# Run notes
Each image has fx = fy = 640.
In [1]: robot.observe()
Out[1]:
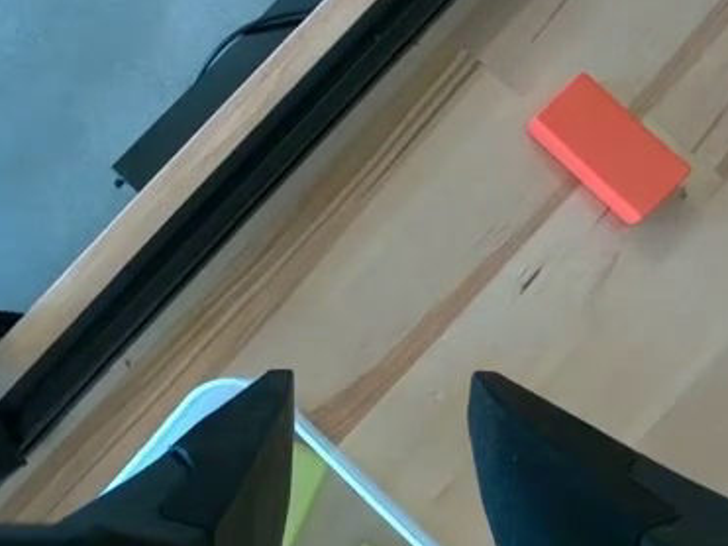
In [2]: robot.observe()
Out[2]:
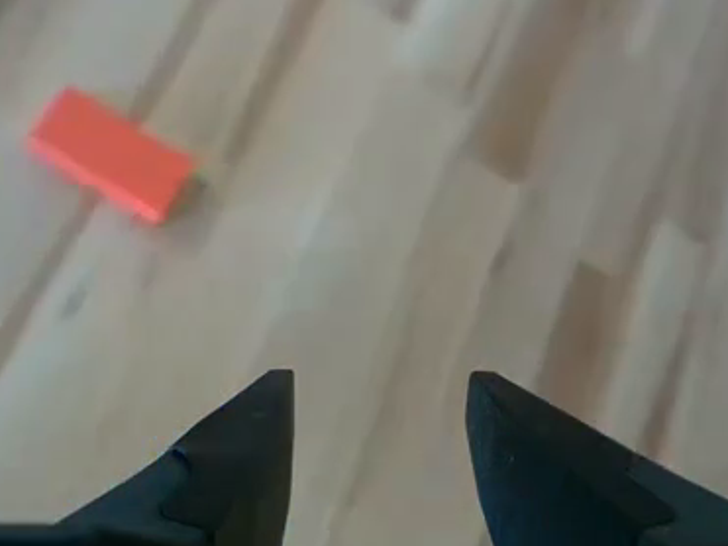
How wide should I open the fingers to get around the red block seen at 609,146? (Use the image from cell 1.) About 3.4 centimetres.
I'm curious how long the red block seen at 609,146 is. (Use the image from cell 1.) 6.1 centimetres end to end.
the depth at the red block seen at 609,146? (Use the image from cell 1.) 25.9 centimetres or so.
